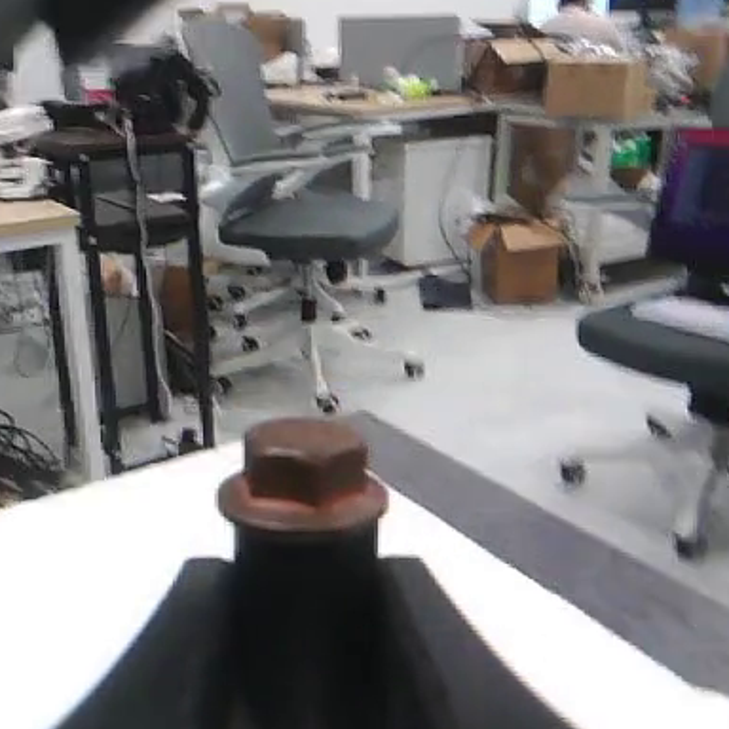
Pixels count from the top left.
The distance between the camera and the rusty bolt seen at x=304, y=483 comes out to 10.6 centimeters.
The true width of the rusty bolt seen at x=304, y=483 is 1.7 centimeters.
